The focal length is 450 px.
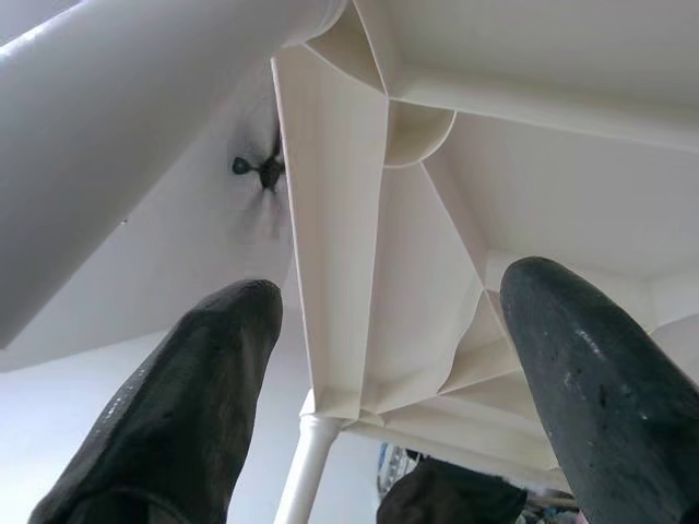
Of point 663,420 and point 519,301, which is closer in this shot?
point 663,420

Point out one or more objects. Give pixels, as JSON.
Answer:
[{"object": "ribs", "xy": [360, 273]}]

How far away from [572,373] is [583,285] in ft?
0.060

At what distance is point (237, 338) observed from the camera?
0.075 metres

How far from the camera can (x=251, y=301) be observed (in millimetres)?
86

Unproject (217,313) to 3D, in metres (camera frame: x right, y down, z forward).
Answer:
(-0.023, 0.009, 0.076)

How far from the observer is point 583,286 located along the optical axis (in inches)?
3.10

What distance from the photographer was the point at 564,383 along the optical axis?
7.2 cm

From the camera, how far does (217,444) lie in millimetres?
65

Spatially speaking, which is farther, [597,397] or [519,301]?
[519,301]

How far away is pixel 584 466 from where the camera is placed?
69 mm

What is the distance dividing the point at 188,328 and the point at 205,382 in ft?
0.034

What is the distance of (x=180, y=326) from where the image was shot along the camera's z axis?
71 mm

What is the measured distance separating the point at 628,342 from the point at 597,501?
0.025m

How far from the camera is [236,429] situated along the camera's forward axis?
0.070m

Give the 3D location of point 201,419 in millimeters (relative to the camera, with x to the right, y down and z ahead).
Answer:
(-21, 22, 62)
